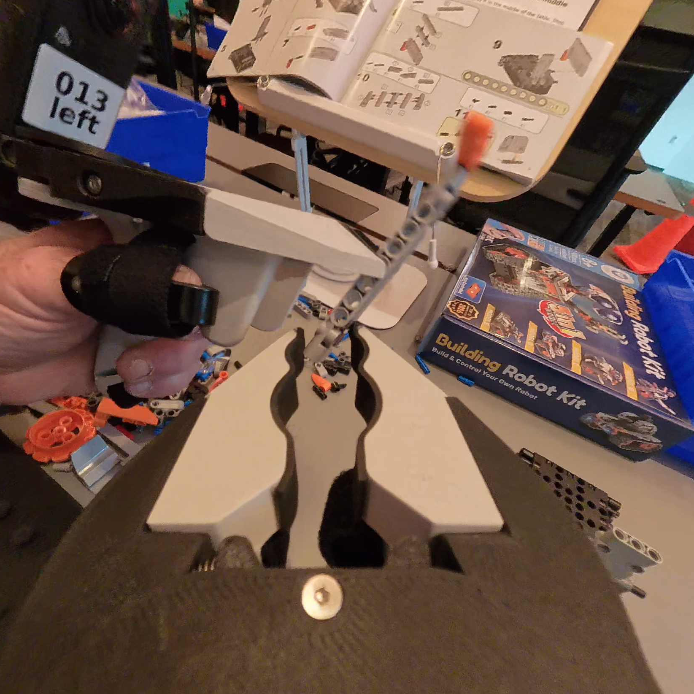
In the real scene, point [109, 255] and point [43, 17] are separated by 0.09 metres, point to point.
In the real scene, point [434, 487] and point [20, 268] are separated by 0.16 metres, point to point.
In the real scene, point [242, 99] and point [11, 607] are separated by 0.44 metres, point to point.
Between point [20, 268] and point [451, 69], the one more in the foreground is point [20, 268].
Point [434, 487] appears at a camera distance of 0.07 metres.
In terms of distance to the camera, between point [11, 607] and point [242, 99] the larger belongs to point [242, 99].
